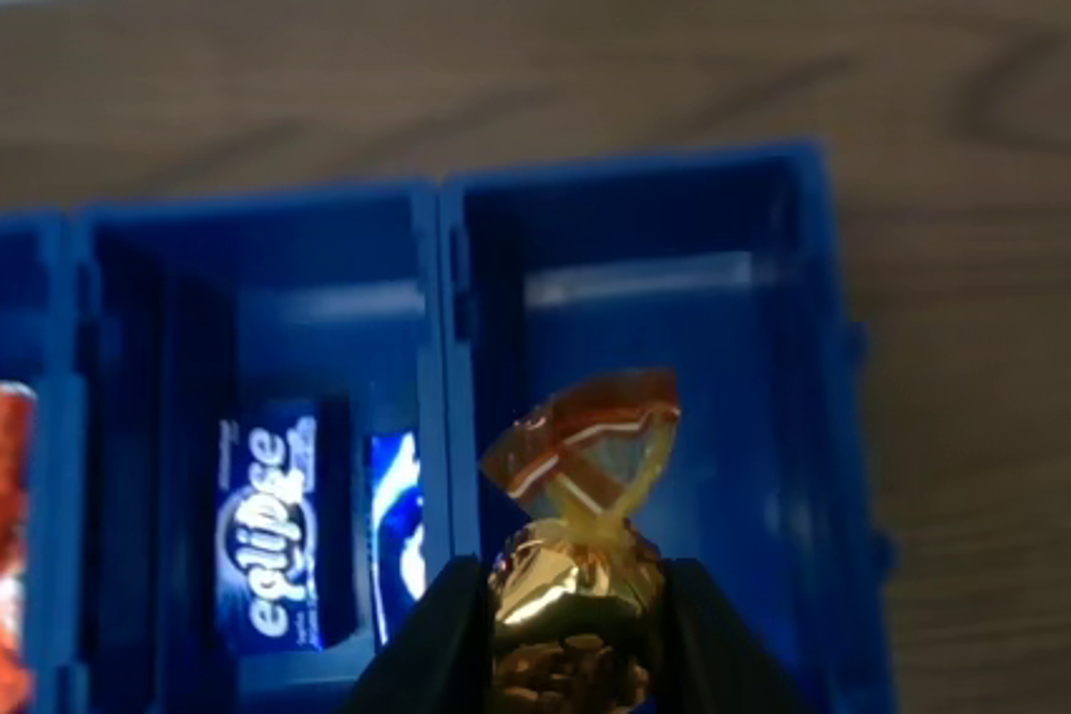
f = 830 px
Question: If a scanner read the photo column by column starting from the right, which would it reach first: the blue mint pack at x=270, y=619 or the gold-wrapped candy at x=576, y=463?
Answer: the gold-wrapped candy

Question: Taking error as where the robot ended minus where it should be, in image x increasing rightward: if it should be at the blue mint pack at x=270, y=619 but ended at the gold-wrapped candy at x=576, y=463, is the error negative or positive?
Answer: positive

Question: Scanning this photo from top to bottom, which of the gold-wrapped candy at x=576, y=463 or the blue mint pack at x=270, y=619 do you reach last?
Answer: the blue mint pack

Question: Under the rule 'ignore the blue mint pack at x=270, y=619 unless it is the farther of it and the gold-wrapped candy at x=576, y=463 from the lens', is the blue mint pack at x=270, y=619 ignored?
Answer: no

